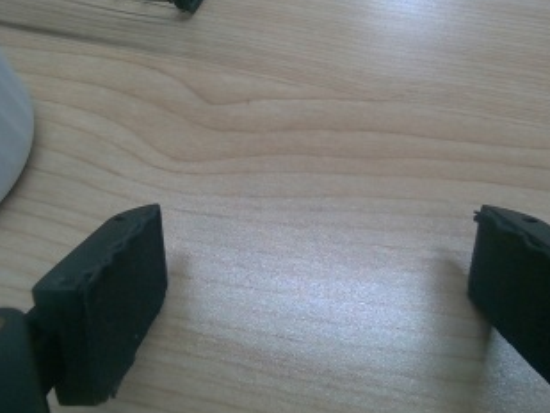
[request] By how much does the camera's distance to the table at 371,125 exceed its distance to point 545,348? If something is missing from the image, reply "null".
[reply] Around 6.1 cm.
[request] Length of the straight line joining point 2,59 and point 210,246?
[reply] Around 8.3 cm.
